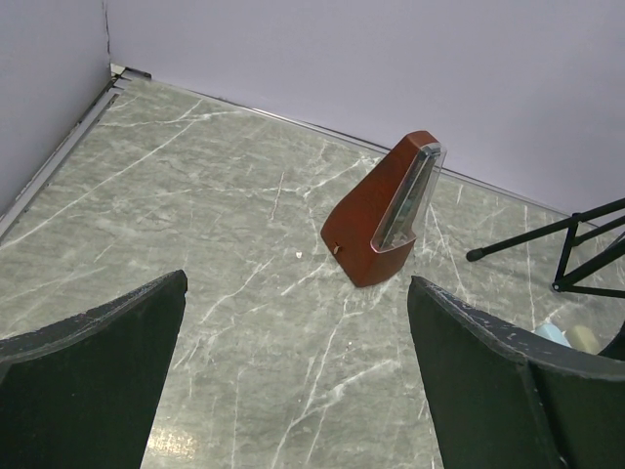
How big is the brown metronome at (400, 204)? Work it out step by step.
Physical size: about 18.7 cm
Endpoints: (341, 264), (442, 163)
Apparent size = sqrt((442 - 341)^2 + (264 - 163)^2) = 143 px
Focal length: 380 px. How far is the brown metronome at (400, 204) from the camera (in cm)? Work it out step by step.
Distance from the camera = focal length * physical size / apparent size = 380 * 18.7 / 143 = 49.7 cm
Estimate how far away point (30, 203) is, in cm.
44.5
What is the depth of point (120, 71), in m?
0.659
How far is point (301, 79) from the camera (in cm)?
65.4
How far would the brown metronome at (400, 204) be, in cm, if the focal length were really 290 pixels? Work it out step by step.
Distance from the camera = focal length * physical size / apparent size = 290 * 18.7 / 143 = 37.9 cm
